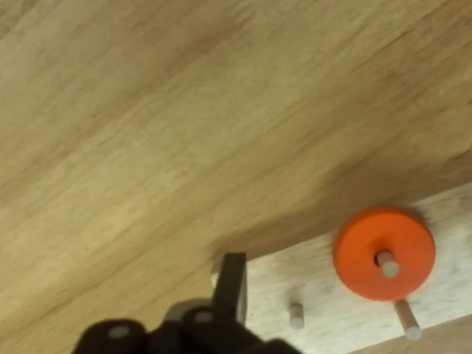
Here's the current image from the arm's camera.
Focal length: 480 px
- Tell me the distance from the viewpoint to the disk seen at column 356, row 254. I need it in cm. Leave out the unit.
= 19
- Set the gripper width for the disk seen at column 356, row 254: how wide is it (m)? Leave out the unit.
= 0.04
